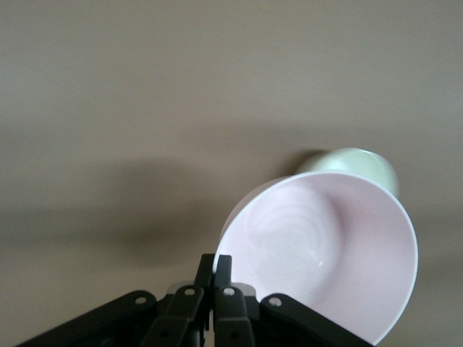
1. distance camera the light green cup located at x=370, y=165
334 millimetres
